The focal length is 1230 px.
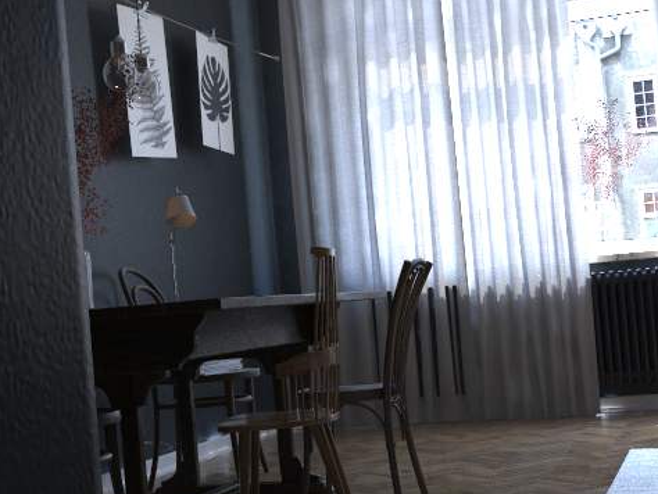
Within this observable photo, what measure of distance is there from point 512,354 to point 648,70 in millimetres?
1729

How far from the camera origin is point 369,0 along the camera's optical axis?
6901mm

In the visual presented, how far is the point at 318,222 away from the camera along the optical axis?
697 cm

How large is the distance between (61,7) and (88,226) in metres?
3.79

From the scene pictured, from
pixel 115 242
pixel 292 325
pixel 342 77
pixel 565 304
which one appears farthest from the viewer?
pixel 342 77

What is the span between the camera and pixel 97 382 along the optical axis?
3.39m

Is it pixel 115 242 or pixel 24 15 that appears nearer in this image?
pixel 24 15

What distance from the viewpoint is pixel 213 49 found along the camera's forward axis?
20.6ft

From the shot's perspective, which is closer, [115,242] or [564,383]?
[115,242]

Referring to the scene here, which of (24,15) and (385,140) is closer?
(24,15)

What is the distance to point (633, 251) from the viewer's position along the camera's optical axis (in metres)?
6.76

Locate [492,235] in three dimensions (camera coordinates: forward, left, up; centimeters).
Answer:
(659, -87, 6)

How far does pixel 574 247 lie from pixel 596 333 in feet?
1.69

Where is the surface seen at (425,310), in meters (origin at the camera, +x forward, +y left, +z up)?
(6.73, -0.53, -0.35)

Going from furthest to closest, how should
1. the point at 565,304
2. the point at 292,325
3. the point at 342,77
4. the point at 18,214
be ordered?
1. the point at 342,77
2. the point at 565,304
3. the point at 292,325
4. the point at 18,214

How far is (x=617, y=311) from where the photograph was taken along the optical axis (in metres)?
6.44

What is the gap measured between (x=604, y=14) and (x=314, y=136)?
1.73m

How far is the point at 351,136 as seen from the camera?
688 centimetres

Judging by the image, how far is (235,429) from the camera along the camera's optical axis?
335cm

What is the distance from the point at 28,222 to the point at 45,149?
0.09 metres

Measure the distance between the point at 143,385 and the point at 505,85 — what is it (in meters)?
3.75

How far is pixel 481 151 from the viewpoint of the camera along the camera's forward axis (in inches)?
262

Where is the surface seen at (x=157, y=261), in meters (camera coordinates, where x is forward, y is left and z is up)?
(5.66, 0.79, -0.07)
